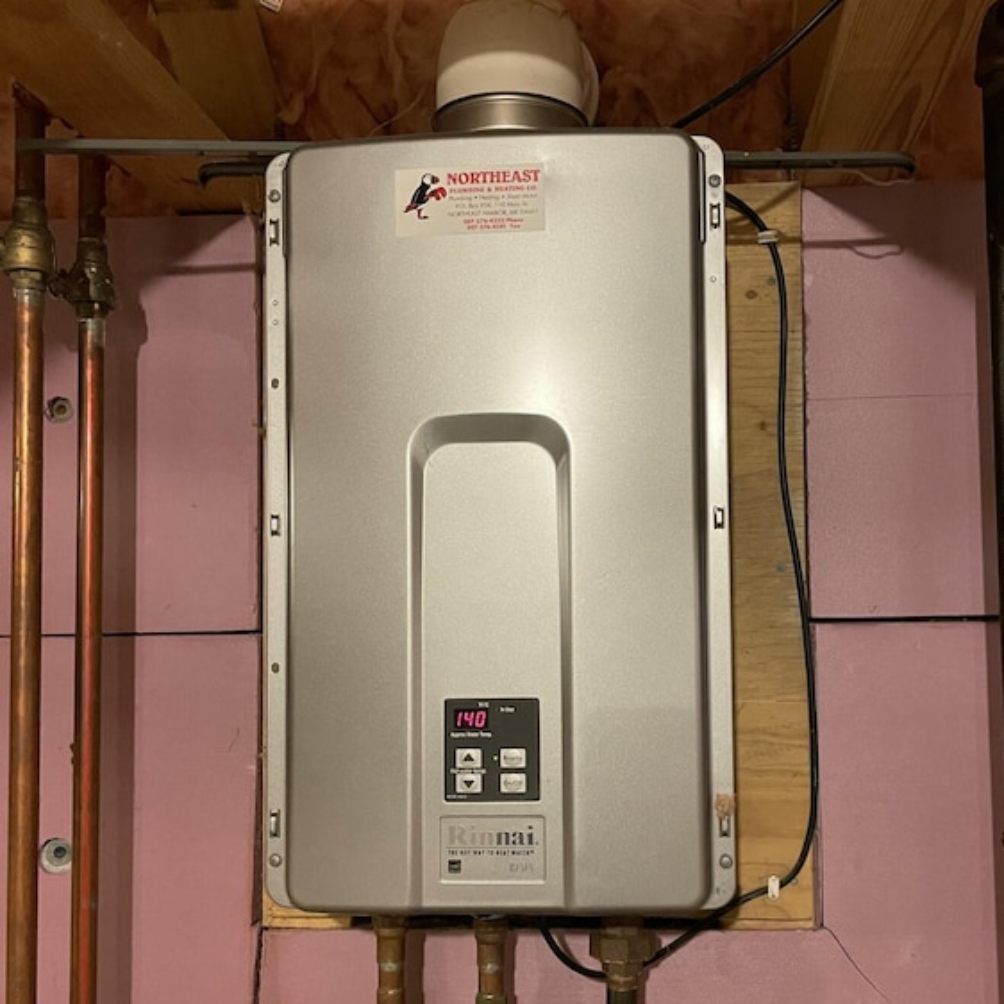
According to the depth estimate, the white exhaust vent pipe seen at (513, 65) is 986 millimeters from the camera.
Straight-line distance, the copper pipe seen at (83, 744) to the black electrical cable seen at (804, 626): 605 millimeters.
